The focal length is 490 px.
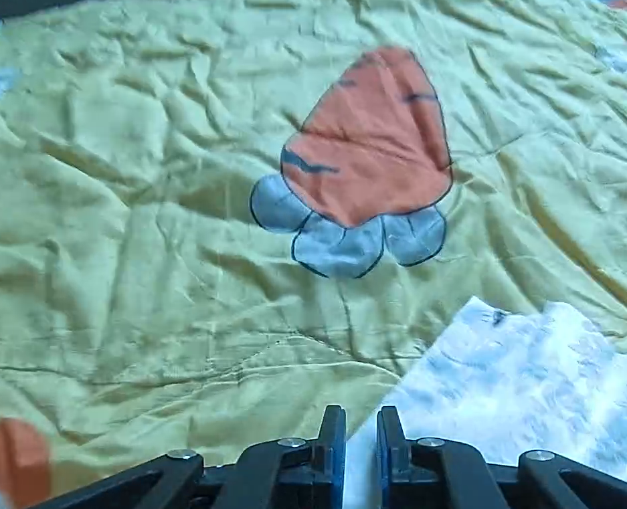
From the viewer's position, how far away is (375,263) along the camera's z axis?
214 mm

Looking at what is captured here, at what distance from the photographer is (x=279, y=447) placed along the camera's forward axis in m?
0.091

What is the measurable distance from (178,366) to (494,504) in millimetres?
143

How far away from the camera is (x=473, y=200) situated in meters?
0.239

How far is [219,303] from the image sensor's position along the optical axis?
0.666ft

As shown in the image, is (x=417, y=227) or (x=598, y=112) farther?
(x=598, y=112)

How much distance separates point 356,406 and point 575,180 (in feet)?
0.593

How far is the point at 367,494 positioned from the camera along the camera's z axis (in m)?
0.121

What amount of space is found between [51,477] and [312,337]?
0.115 meters

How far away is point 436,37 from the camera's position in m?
0.371

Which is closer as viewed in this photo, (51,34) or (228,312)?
(228,312)

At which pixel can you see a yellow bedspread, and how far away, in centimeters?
(98, 188), 25.6 centimeters

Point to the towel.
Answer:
(580, 408)

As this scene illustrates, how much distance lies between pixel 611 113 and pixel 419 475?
32.0cm

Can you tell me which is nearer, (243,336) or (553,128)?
(243,336)

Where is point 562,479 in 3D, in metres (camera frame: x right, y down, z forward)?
(0.041, 0.037, 0.069)

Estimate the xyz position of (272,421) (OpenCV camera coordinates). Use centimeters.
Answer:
(-1.5, 5.8, 16.8)

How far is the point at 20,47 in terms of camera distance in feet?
1.377

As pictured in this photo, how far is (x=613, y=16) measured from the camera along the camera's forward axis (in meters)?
0.440
